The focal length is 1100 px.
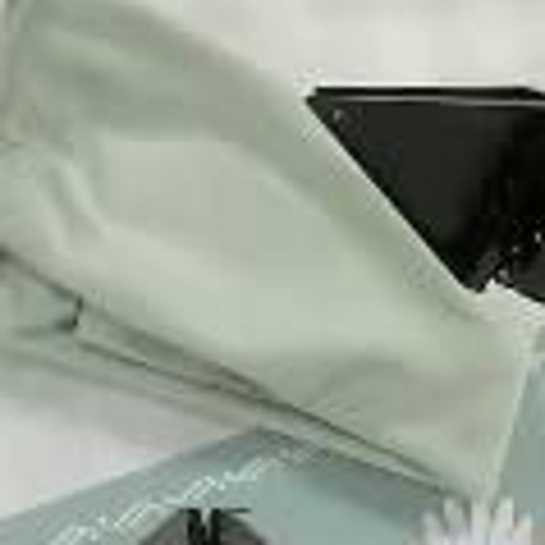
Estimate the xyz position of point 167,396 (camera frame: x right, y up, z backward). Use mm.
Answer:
(-49, -58, -510)

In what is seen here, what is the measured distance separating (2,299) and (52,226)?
0.042 meters

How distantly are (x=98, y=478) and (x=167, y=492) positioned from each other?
0.116 feet

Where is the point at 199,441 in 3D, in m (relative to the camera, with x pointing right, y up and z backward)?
(-0.034, -0.080, -0.514)

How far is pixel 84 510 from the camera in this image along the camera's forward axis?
1.553 ft

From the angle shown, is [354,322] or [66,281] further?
[354,322]

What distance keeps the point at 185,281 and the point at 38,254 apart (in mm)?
75

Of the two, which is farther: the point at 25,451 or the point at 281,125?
the point at 281,125

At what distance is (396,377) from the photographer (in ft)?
1.935

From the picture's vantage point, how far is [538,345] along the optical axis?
2.162 feet

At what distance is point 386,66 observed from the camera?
63.0 centimetres

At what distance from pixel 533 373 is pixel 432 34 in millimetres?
206

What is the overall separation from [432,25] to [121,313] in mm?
275

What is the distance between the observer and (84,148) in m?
0.512

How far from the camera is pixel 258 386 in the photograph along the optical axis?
1.768 feet

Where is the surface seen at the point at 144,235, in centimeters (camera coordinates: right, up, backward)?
(-6.0, 1.7, -52.0)

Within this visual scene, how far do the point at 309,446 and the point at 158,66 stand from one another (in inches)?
7.93

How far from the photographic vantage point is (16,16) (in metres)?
0.506

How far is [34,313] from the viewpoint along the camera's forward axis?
0.481m

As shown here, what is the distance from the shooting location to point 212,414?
521 mm

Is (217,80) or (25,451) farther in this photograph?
(217,80)
